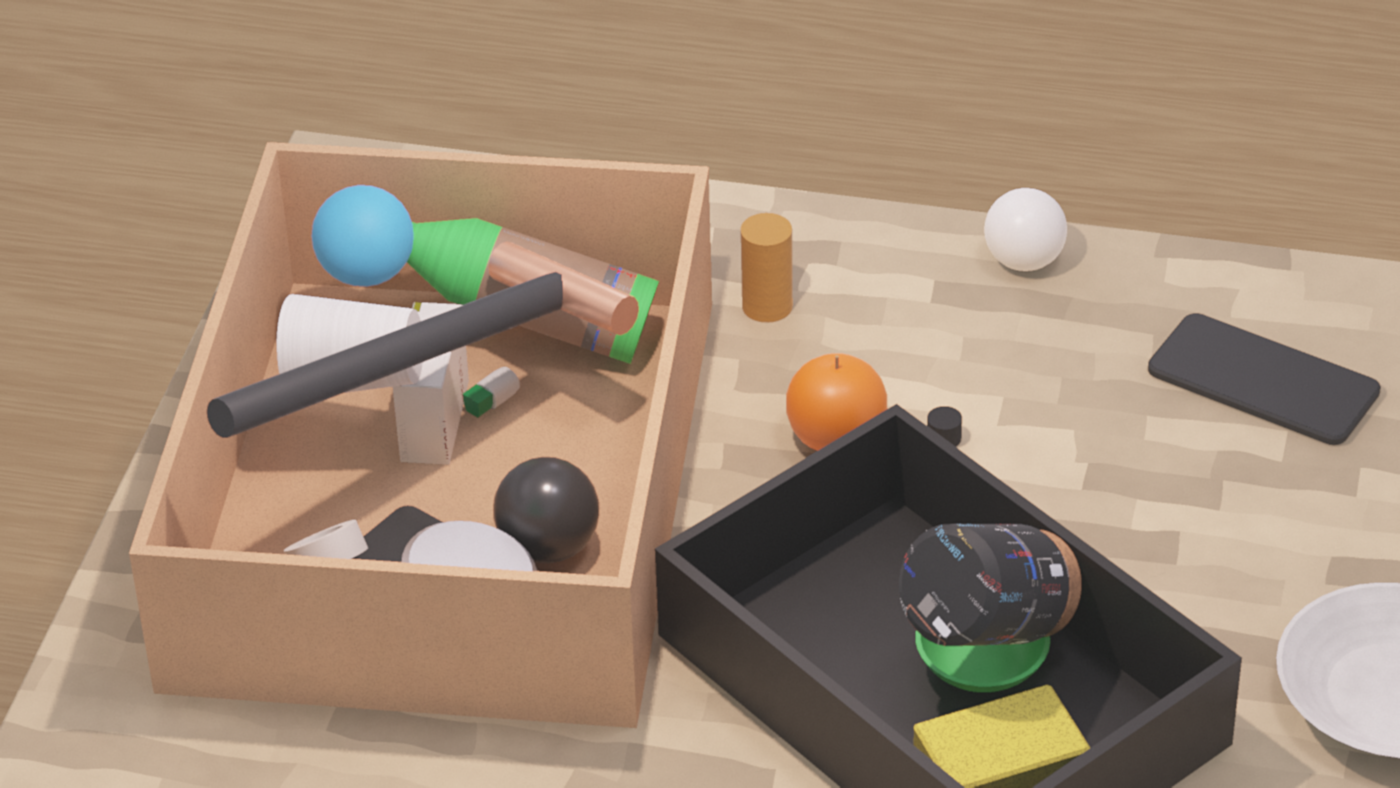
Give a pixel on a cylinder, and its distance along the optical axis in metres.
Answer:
(766, 267), 2.458 metres

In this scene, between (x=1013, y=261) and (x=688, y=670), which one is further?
(x=1013, y=261)

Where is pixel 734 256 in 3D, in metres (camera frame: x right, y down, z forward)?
(0.024, -0.096, 2.545)

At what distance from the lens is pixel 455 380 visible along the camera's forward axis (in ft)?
7.85

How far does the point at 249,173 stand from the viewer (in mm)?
3815

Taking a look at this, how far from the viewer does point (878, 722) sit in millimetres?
2107

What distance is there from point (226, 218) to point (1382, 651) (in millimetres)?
1803

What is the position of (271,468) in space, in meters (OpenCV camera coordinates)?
(-0.281, 0.049, 2.387)

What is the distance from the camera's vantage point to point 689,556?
223.5 centimetres

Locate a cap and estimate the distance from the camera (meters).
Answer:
(946, 423), 2.383 meters

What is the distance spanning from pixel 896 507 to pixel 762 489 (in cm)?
12.6

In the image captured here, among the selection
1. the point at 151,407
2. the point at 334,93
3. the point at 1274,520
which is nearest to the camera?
the point at 1274,520

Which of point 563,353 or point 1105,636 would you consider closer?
point 1105,636

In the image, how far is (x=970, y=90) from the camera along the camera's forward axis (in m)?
3.90

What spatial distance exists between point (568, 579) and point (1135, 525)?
16.05 inches

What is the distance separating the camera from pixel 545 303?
2346 millimetres

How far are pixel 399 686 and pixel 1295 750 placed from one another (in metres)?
0.54

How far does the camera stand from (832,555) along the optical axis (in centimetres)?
231.5

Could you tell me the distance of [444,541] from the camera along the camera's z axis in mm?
2252
